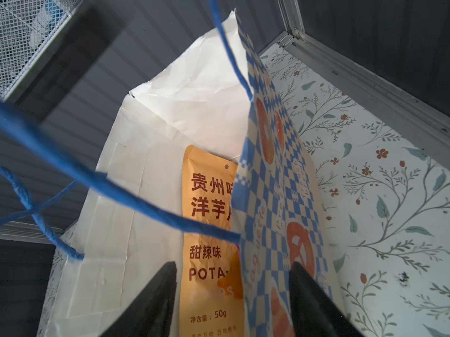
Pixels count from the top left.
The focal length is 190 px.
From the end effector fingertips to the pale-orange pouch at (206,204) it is 16 centimeters.
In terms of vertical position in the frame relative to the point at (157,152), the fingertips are further down.
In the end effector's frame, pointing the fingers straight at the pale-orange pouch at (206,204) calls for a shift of 3 centimeters to the left and 7 centimeters down.
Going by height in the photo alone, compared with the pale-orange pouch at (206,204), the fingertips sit lower.
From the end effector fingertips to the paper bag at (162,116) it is 22 centimeters.
